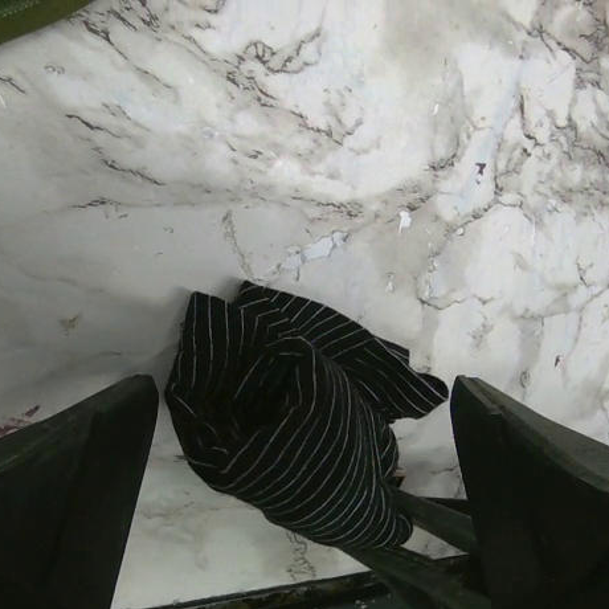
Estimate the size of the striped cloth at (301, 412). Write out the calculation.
Physical size ~ 7.6 cm
Endpoints: (272, 522), (329, 309)
Size in pixels = sqrt((329 - 272)**2 + (522 - 309)**2) = 220 px
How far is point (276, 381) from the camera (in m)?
0.164
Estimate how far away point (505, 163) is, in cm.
23.4
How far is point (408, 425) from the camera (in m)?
0.258
